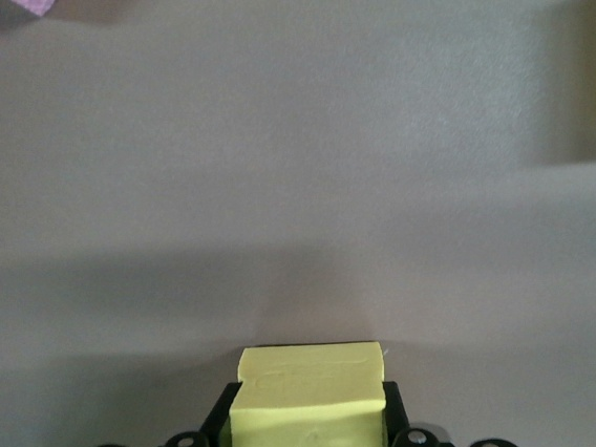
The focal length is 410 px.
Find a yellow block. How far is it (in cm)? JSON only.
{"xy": [309, 404], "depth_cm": 12.9}
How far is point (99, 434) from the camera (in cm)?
20.3
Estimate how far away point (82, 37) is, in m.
0.171
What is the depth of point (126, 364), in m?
0.196
